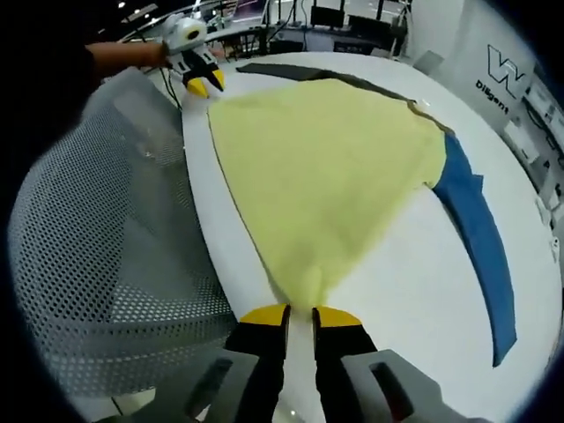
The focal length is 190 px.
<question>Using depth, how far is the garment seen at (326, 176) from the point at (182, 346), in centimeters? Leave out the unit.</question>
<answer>19.6</answer>
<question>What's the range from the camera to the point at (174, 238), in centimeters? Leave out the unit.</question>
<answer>15.5</answer>
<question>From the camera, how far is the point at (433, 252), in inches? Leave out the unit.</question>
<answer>6.0</answer>
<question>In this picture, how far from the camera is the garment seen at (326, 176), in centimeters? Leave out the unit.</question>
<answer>19.1</answer>
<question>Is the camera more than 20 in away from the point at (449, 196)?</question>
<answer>no</answer>
